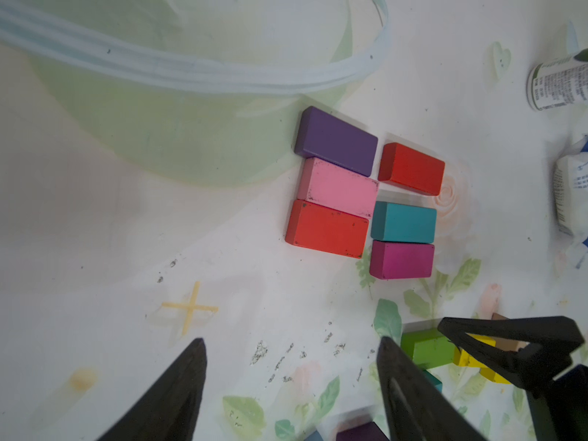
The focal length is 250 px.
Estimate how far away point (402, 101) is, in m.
0.21
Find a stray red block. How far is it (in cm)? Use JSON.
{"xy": [411, 169], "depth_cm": 20.6}
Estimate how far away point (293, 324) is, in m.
0.19
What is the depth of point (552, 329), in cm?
17.2
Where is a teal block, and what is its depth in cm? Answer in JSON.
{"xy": [401, 222], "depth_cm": 20.5}
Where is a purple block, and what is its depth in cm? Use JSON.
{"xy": [330, 140], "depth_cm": 17.4}
